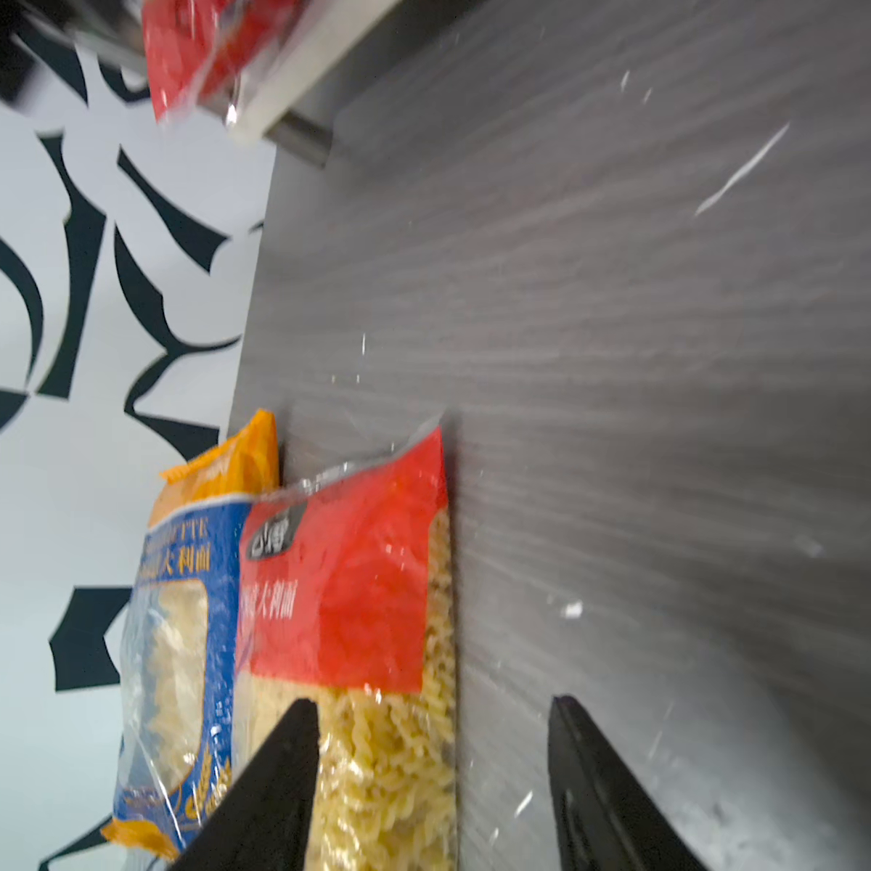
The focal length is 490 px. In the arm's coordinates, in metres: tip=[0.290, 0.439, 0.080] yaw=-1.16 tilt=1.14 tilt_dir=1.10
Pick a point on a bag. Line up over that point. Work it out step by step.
Bag: at (182, 612)
Going straight down, the gripper lands at: (617, 687)
Offset right in the picture ≈ -0.283 m
Offset up in the picture ≈ 0.019 m
Picture right, in the arm's axes = (cos(yaw), sin(yaw)) = (cos(-1.16), sin(-1.16)) = (0.399, -0.917)
Picture up, in the arm's axes = (-sin(yaw), cos(yaw)) = (0.917, 0.399)
Move = offset right · picture right + offset up · picture up = -0.283 · (0.399, -0.917) + 0.019 · (0.917, 0.399) = (-0.095, 0.267) m
Goal = tip + move = (0.290, 0.439) + (-0.095, 0.267) = (0.195, 0.706) m
Length of the move = √((-0.095)² + 0.267²) = 0.283 m
Lined up before the move (within 0.02 m)? 0.283 ≥ 0.02, so no
